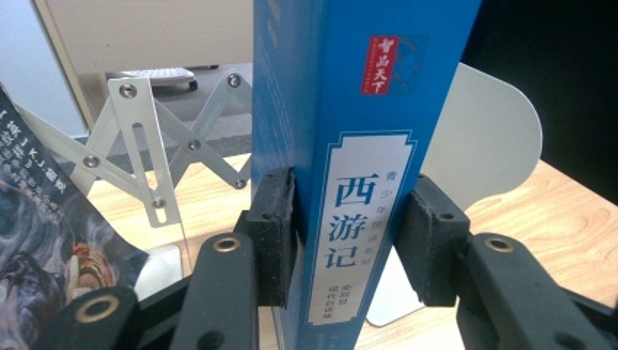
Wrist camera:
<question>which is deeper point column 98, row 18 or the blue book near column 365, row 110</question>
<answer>Point column 98, row 18</answer>
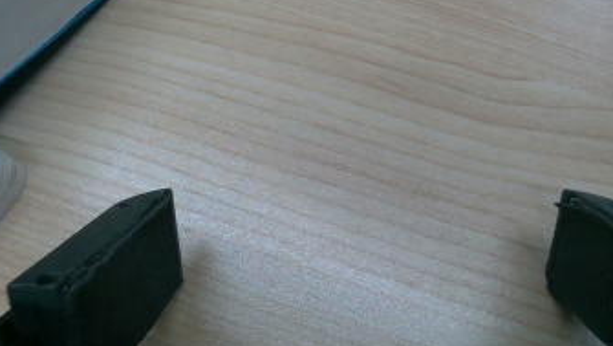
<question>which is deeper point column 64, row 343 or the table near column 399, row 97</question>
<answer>The table near column 399, row 97</answer>
